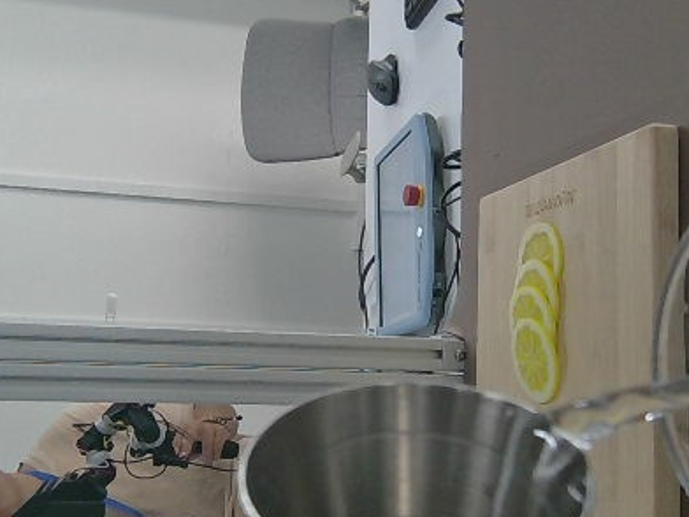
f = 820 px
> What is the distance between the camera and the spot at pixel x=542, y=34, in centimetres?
Roughly 63.4 centimetres.
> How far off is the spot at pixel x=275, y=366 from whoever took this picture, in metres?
The depth is 0.683 metres.
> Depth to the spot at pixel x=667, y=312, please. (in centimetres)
Approximately 44.7 centimetres.
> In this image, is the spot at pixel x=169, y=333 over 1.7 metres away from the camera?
No
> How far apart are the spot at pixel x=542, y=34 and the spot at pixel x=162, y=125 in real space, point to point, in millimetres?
roughly 2184 millimetres
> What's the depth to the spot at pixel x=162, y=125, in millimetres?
Estimated at 2672 millimetres.
